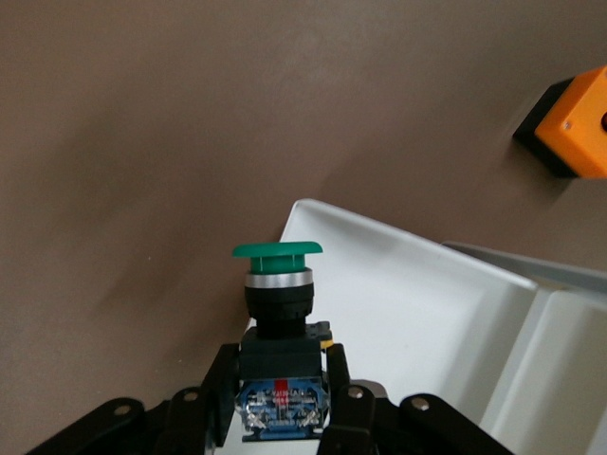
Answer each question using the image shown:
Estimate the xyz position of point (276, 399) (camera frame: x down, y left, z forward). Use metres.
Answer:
(0.067, 0.011, 0.143)

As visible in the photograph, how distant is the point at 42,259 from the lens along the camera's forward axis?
34.7cm

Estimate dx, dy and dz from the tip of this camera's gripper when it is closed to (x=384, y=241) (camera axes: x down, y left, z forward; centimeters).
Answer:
(-5.0, -7.5, 13.4)

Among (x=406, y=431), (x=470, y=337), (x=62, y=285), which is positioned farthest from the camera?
(x=62, y=285)

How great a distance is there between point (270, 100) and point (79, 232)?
0.735ft

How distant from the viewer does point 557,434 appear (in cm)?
21.8

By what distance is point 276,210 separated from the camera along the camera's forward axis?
0.371 m

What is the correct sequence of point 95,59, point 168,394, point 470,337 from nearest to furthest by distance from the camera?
point 470,337, point 95,59, point 168,394

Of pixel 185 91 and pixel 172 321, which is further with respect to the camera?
pixel 172 321

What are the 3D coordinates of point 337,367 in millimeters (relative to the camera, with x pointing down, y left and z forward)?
(51, -12, 136)

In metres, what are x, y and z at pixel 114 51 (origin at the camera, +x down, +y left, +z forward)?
(-0.162, 0.175, 0.332)

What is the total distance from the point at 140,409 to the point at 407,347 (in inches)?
9.81

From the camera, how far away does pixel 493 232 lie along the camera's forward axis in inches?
15.87

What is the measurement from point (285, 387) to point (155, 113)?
0.296m

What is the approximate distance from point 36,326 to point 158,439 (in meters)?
0.351

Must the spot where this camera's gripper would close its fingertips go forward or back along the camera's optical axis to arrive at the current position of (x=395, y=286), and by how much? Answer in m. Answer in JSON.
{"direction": "forward", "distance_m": 0.142}

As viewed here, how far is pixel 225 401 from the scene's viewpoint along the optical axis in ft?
0.427

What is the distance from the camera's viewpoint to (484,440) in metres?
0.092

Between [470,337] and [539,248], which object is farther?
[539,248]

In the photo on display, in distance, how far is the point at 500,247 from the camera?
40.6 cm

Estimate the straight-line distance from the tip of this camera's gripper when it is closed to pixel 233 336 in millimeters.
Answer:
231

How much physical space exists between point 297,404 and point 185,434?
0.197 ft

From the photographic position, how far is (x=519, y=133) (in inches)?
15.10

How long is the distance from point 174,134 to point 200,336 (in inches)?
8.03

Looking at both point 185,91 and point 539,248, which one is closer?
point 185,91

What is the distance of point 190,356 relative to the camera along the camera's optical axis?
377 mm

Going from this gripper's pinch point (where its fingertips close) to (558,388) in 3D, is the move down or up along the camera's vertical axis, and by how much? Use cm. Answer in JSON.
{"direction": "down", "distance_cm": 3.9}
